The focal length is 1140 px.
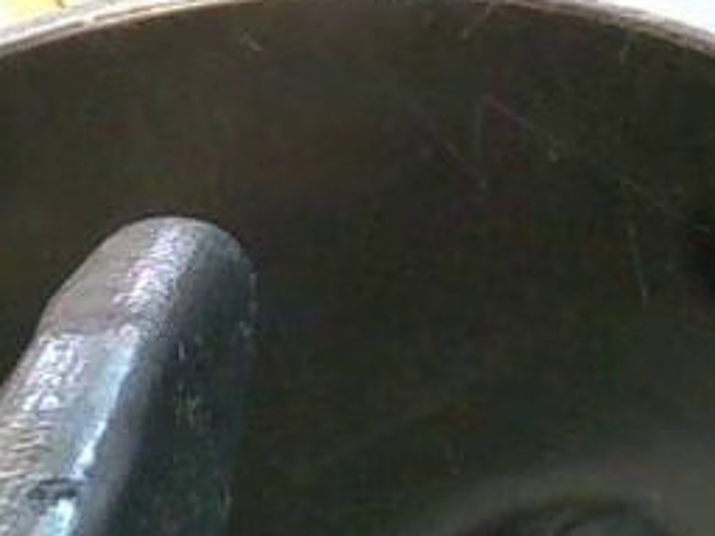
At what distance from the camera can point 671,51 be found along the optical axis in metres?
0.149

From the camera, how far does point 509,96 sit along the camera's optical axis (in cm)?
18.2

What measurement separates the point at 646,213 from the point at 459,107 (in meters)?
0.036

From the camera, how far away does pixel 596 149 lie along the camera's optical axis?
17.6 centimetres

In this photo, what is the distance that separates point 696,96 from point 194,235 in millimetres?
83

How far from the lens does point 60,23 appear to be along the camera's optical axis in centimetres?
21.1

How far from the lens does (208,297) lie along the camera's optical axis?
0.089 metres

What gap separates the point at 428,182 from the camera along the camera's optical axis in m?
0.208

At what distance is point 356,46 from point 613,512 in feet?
0.391

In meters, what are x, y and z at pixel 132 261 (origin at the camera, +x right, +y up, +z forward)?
(-0.017, 0.001, 0.089)

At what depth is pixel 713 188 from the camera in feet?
0.525

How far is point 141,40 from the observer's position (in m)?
0.207

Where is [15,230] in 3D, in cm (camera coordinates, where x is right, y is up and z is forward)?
(-7.0, 0.8, 23.9)

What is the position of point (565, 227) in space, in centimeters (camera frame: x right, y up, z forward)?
(3.6, 0.7, 19.6)

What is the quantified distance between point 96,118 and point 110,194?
17 millimetres

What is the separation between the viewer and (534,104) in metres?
0.179
